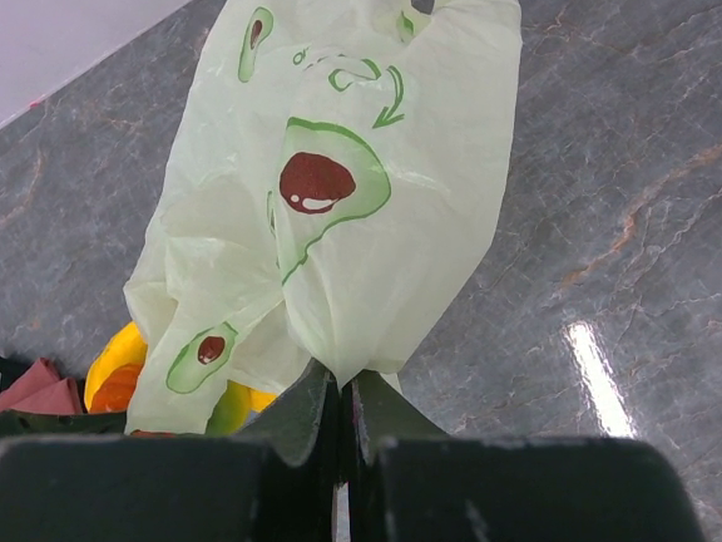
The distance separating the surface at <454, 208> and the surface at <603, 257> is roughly 0.309 m.
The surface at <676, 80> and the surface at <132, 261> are 0.561 m apart.
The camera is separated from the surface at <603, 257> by 0.407 m.
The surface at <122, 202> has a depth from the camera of 0.570 m.
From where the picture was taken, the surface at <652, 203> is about 0.397 m away.
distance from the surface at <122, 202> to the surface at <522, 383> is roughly 0.479 m
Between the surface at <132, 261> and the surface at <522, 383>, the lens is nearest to the surface at <522, 383>.
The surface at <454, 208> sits 0.150 m from the camera.
